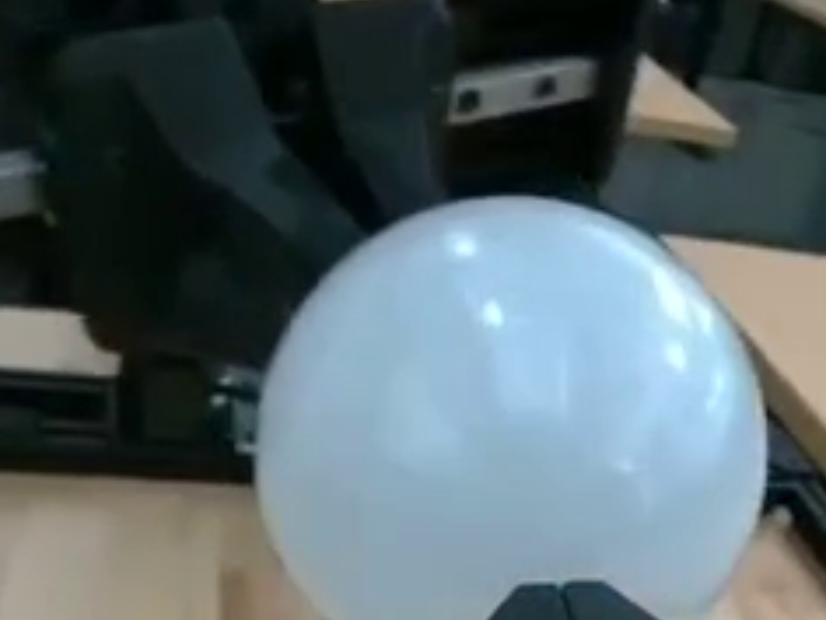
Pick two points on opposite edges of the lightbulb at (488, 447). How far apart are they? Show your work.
Real size ≈ 6.0 cm
Opposite edges: (273, 543), (737, 337)
Size in pixels = √((737 - 273)² + (543 - 337)²) = 508 px
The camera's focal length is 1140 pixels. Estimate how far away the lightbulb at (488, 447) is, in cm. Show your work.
Distance from the camera = focal length × real size / size in pixels = 1140 × 6.0 / 508 = 13.5 cm
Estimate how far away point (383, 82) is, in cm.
19.3
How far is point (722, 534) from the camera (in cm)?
13.2
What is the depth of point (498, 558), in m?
0.124
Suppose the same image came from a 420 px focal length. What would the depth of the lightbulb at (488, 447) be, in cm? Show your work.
Distance from the camera = focal length × real size / size in pixels = 420 × 6.0 / 508 = 5.0 cm
